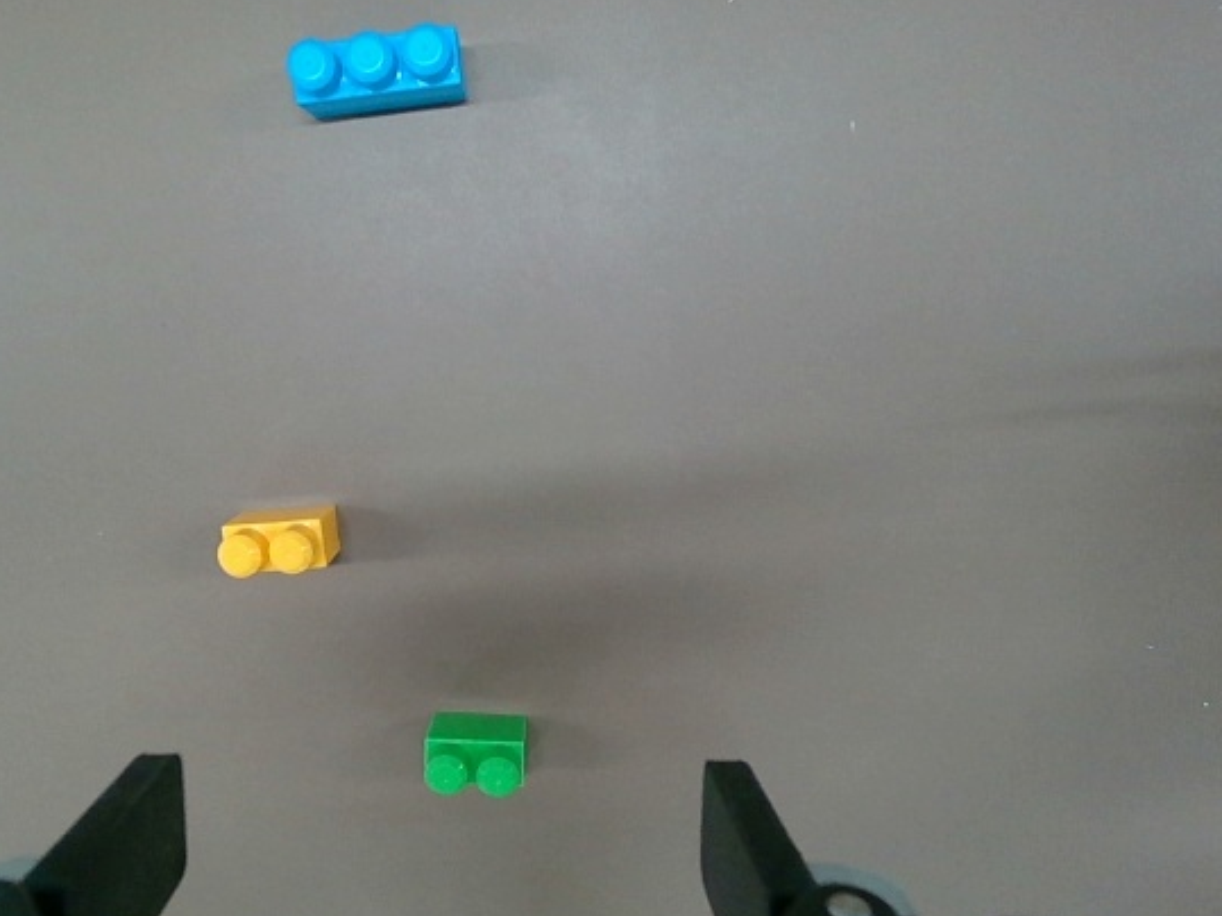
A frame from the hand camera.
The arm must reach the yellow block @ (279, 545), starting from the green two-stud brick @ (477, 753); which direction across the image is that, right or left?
Left.

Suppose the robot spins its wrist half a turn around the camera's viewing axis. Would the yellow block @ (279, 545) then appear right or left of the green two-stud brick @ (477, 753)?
Right.

